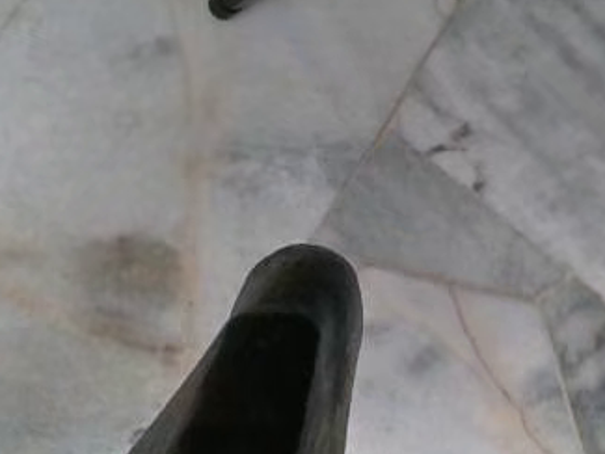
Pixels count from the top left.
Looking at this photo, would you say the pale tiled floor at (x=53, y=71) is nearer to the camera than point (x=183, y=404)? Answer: nope
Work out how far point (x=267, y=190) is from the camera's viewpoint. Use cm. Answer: Roughly 68.4 centimetres from the viewpoint.
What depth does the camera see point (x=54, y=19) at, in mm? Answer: 691 millimetres from the camera.
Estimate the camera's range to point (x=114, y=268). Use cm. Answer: Looks like 67.8 centimetres.
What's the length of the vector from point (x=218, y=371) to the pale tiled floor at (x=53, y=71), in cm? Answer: About 67.1 centimetres, straight-line.
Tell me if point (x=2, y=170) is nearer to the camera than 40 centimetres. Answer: nope
